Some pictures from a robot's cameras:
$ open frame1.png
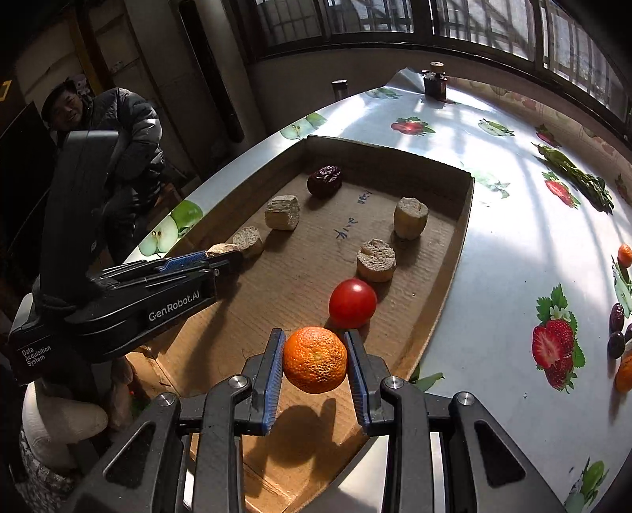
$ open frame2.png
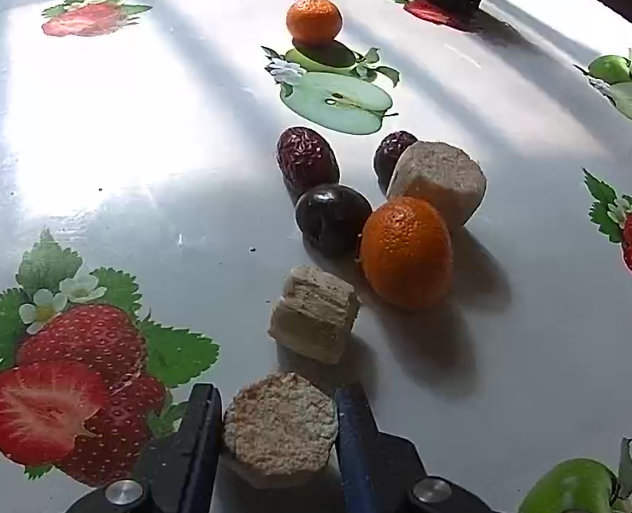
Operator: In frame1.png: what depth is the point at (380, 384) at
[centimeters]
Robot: 7.6
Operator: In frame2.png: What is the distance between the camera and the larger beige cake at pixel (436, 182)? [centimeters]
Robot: 16.5
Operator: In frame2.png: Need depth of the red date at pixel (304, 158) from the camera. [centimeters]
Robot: 17.9
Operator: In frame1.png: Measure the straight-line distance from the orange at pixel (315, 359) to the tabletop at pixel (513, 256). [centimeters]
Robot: 19.5
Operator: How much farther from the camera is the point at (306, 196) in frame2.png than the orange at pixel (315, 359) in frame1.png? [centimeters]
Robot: 7.0
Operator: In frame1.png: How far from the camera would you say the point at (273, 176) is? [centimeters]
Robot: 25.5
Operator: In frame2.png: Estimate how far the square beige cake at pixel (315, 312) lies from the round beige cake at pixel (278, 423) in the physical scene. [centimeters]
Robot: 3.3
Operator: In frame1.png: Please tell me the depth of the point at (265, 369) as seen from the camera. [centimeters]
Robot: 8.5
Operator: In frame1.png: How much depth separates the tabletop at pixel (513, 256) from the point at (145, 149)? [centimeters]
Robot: 54.2
